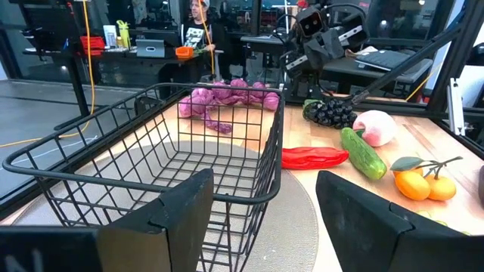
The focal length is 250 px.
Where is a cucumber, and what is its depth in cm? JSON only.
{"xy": [365, 159], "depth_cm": 42.5}
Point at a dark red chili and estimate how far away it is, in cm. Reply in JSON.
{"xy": [301, 158], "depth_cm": 43.1}
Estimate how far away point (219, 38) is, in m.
2.907
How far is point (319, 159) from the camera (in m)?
0.431
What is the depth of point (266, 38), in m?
1.390
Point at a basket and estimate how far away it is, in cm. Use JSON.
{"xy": [155, 146], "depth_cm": 47.5}
